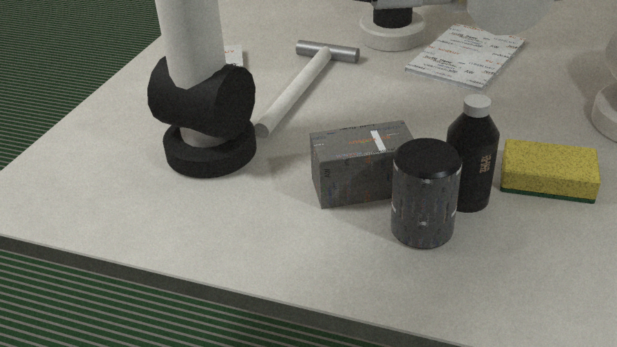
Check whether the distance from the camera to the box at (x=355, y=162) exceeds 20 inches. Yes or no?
yes
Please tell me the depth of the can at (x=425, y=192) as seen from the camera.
That's 26.7 inches.
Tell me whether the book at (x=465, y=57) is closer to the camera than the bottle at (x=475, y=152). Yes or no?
no
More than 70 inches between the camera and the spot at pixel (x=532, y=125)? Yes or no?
no
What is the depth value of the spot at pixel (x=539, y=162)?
It's 31.4 inches away.
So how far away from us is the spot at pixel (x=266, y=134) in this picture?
I'd estimate 36.4 inches.
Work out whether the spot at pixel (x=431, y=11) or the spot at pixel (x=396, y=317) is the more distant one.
Looks like the spot at pixel (x=431, y=11).
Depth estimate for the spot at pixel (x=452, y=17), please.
48.6 inches from the camera.
